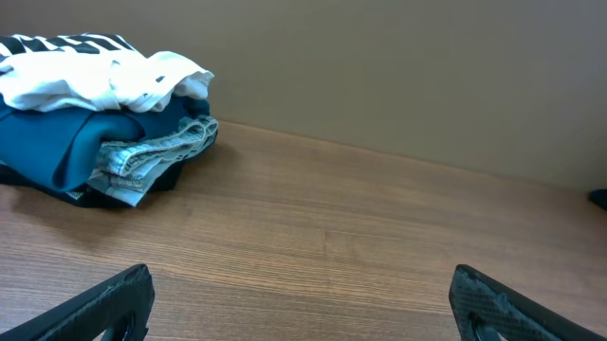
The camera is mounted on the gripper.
what's the forward distance to the cloth at (51, 80) from the fingertips along the gripper's pointing direction
Give it in cm. Digits only. -> 21.5
how far sideways is the cloth at (51, 80) from the tool tip
Give it in cm. Digits only. Positive means right. -> -23.0
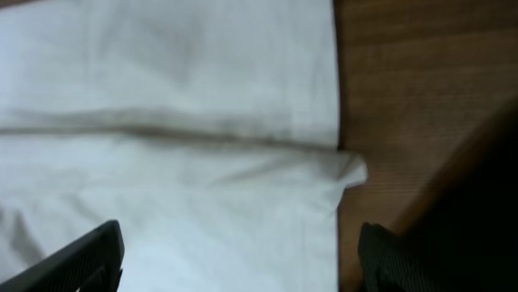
what's the forward distance to the cloth at (170, 55) from the fingertips along the gripper's pointing direction
Give it in cm. Digits only. -> 11.3
how far sideways is the cloth at (170, 55) from the tool tip
Give it in cm. Digits only. Use signs: + is right. -> -4.8
